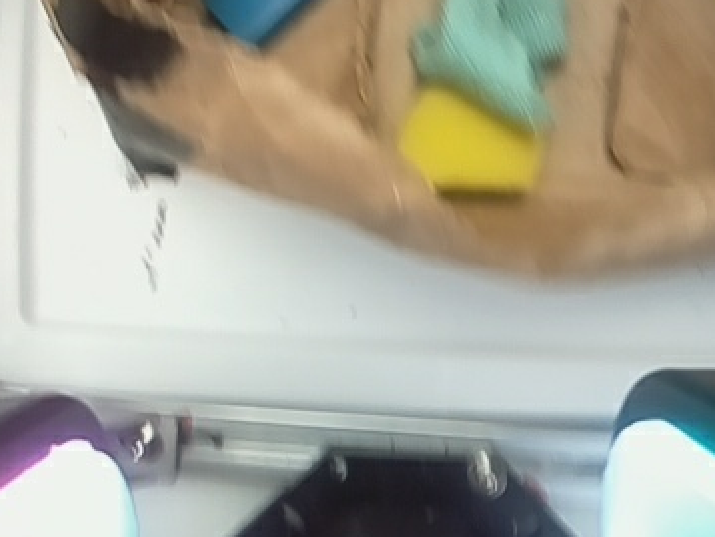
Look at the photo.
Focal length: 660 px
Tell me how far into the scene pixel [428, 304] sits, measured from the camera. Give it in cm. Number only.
26.6
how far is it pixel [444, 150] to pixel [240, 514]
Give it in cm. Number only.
16.7
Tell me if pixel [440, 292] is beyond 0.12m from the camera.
yes
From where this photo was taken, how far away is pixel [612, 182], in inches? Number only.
10.4
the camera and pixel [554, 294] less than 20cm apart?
no
